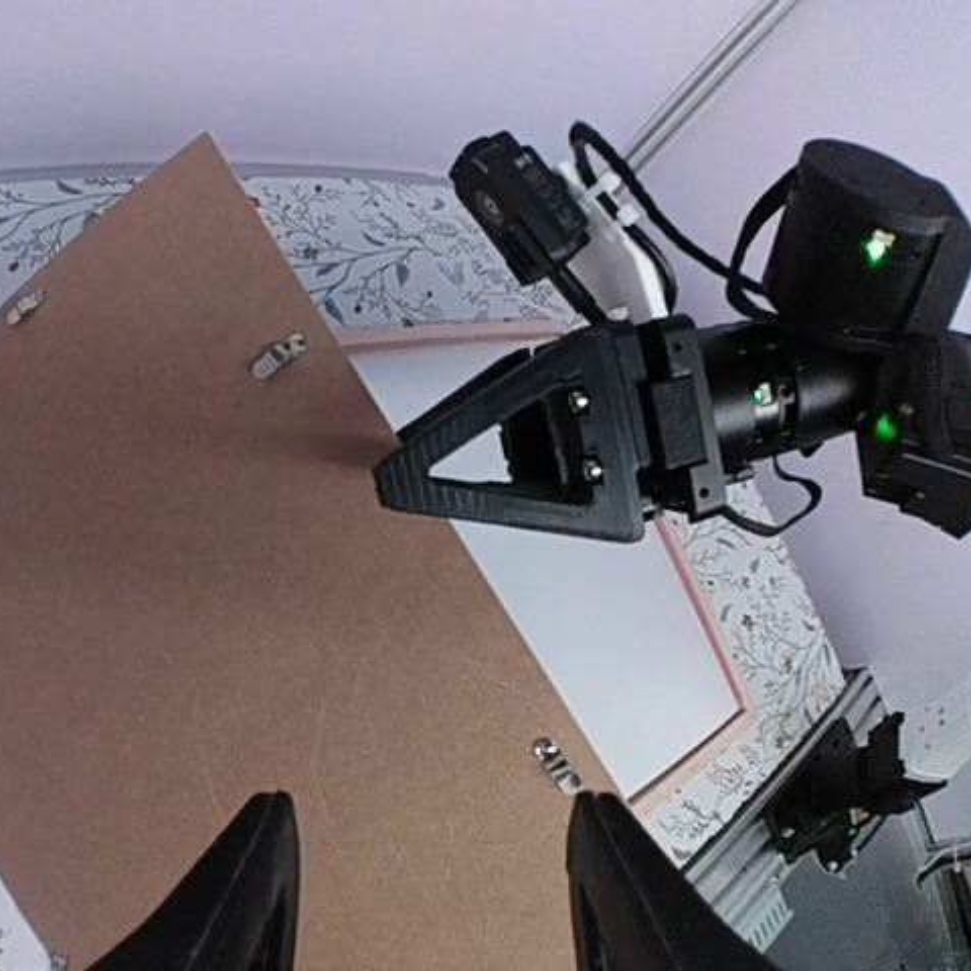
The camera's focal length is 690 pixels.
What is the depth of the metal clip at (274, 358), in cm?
26.4
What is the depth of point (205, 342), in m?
0.259
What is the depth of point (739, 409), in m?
0.225
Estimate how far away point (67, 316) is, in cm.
27.5
